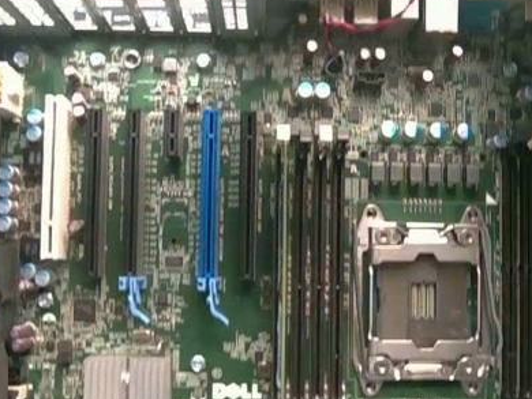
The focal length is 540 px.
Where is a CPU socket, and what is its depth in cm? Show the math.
Pixel: (416, 282)
Edges: (422, 222), (422, 380)
Size in pixels = 380 - 222 = 158 px
Physical size ≈ 8.5 cm
Distance = focal length * physical size / size in pixels = 540 * 8.5 / 158 = 29.1 cm
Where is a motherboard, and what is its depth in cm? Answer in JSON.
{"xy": [304, 240], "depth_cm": 29.2}
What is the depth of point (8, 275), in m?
0.278
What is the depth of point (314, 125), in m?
0.297
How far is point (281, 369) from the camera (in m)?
0.288
